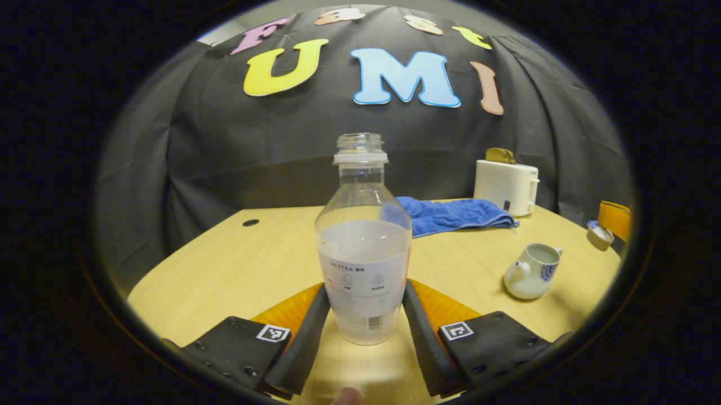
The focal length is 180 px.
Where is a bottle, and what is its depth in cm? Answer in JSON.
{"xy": [364, 228], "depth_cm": 9.3}
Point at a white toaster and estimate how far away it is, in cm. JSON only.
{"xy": [507, 181], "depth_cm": 39.8}
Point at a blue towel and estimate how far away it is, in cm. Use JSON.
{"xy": [439, 217], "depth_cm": 41.3}
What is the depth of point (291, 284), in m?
0.24
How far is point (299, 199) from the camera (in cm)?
62.1
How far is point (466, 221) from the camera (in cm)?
38.0
